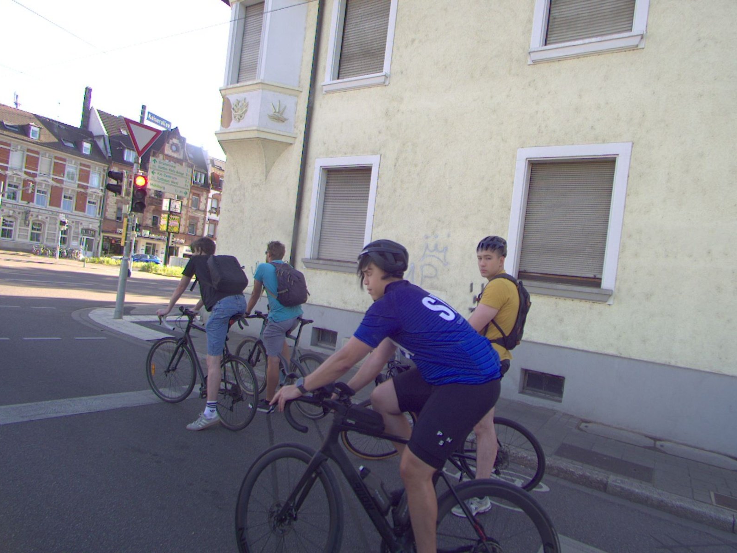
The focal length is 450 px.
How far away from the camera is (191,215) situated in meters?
66.2

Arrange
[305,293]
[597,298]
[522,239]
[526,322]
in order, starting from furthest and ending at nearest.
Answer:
[522,239] → [597,298] → [305,293] → [526,322]

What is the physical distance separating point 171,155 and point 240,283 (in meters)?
65.0

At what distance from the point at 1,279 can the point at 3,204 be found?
137 feet

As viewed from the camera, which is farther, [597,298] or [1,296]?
[1,296]

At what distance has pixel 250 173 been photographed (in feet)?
33.0

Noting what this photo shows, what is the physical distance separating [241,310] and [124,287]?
17699 millimetres

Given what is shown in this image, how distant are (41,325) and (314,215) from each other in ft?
17.8

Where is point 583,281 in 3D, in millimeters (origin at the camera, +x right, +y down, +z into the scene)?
(3051, 66, 6278)

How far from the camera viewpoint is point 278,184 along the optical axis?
960 cm

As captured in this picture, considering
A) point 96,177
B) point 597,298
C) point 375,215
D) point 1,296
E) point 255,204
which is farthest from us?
point 96,177

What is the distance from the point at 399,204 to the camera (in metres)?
7.88

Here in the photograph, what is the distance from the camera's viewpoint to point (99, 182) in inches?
2214

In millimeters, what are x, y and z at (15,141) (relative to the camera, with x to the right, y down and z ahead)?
(-35853, -13179, 48793)

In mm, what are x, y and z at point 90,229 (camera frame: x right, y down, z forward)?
(-32686, -5282, 55641)

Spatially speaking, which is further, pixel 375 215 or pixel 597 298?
pixel 375 215

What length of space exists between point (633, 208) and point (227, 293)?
16.9ft

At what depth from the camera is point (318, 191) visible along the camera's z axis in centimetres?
896

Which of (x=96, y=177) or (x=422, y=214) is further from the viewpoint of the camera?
(x=96, y=177)

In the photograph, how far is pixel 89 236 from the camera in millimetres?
55944

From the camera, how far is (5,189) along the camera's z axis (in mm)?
48978

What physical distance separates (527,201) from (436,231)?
4.86 ft

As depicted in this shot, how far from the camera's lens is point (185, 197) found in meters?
11.4
